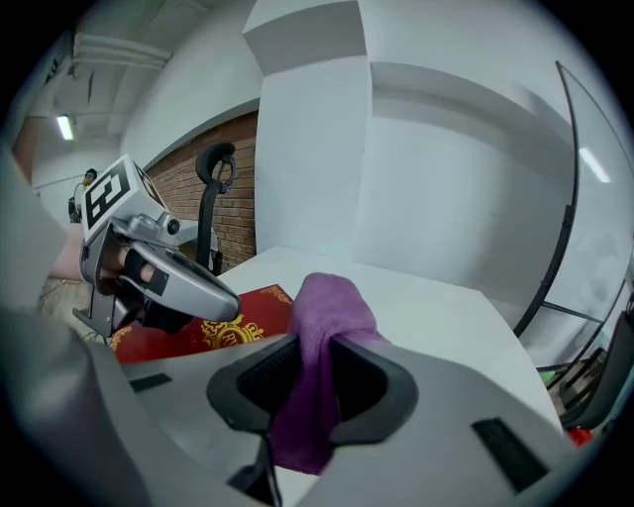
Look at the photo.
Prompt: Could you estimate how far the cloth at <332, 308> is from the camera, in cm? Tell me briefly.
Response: The cloth at <332, 308> is at a depth of 11.3 centimetres.

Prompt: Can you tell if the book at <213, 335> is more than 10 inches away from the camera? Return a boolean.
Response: False

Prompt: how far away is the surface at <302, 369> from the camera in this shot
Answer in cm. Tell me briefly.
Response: Seen from the camera, the surface at <302, 369> lies at a depth of 9.3 centimetres.

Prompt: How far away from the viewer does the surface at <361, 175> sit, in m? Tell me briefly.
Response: Along the camera's viewing axis, the surface at <361, 175> is 0.404 metres out.

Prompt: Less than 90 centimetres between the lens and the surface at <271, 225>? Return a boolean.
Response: True

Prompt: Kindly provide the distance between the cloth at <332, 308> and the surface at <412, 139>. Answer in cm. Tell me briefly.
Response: Measured in 3D, the distance from the cloth at <332, 308> to the surface at <412, 139> is 50.7 centimetres.

